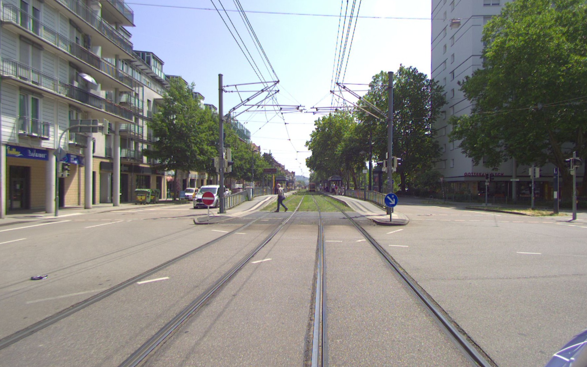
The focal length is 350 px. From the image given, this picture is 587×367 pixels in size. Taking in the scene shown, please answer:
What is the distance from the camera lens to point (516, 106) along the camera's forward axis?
34097 millimetres

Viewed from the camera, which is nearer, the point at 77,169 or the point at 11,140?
the point at 11,140

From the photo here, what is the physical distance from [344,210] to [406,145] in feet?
130

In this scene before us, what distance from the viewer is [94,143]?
26761 mm

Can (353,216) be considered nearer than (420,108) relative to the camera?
Yes

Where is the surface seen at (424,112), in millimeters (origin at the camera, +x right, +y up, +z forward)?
(20834, 10840, 55594)

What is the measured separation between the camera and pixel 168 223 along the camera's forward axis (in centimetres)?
1467

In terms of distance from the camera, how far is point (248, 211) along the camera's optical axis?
21.2m

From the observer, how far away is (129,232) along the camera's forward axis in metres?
11.7

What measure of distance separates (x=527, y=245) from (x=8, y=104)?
23787 mm

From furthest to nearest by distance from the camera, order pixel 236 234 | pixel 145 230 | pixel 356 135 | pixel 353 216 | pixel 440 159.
pixel 356 135, pixel 440 159, pixel 353 216, pixel 145 230, pixel 236 234

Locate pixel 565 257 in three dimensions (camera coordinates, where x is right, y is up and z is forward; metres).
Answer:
(5.80, -1.53, 7.47)

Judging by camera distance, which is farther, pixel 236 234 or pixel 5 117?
pixel 5 117

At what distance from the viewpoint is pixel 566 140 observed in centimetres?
4238

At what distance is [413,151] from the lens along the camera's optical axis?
58.2 metres

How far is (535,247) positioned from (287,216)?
10.9 meters

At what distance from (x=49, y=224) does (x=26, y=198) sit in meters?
12.4

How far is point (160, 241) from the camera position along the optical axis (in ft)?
31.9

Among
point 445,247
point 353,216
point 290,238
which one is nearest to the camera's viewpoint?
point 445,247

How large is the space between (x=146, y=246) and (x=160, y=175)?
40078mm

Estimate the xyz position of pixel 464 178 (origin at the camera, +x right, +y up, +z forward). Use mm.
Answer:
(23747, 588, 48477)

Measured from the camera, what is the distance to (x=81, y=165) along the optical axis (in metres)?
28.3

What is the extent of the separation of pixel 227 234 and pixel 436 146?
53.7m
